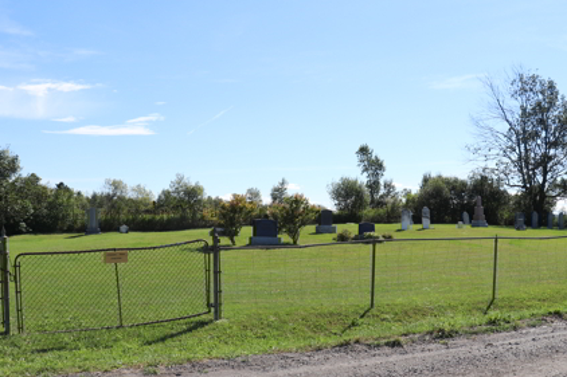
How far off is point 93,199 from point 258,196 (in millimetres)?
21489

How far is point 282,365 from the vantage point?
7341 mm

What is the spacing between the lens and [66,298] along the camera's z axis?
500 inches

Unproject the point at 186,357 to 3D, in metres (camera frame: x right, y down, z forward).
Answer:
(-1.28, 2.23, 7.78)

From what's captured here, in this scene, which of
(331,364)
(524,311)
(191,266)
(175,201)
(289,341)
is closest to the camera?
(331,364)

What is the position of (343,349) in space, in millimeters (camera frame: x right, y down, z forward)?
(848, 2284, 8270)

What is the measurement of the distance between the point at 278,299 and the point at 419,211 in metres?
45.4

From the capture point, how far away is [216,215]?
1092 inches

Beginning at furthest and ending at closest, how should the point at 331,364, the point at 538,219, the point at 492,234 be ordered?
1. the point at 538,219
2. the point at 492,234
3. the point at 331,364

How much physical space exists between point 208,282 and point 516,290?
23.6ft

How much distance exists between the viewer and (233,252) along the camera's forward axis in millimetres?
22615

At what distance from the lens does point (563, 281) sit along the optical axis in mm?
14652

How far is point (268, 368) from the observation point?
7224 millimetres

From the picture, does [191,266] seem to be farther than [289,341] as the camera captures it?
Yes

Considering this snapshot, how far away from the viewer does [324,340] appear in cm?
897

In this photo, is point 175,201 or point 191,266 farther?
point 175,201

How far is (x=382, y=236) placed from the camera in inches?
1131

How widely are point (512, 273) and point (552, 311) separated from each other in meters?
5.51

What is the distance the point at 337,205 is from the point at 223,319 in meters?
53.0

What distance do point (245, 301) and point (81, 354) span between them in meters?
4.31

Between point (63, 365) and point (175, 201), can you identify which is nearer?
point (63, 365)

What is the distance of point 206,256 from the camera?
10.9m

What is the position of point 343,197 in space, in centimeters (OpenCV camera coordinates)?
(636, 101, 6227)
